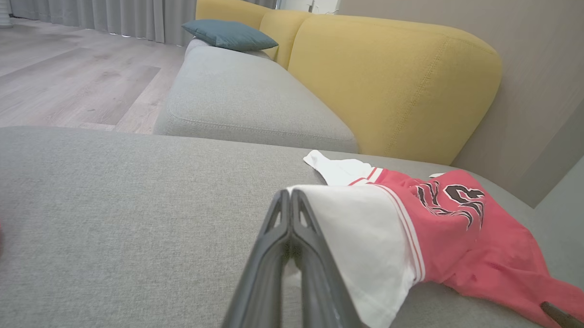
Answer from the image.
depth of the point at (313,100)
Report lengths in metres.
Roughly 0.887 m

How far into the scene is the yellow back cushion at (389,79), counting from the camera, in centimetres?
Roughly 68.5 cm

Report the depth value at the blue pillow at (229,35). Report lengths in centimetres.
Roughly 147.1 cm

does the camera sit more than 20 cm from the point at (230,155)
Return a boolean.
True

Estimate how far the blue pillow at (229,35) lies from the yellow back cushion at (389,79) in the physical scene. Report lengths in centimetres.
Roughly 116.6 cm

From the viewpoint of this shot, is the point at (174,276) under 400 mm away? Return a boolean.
True

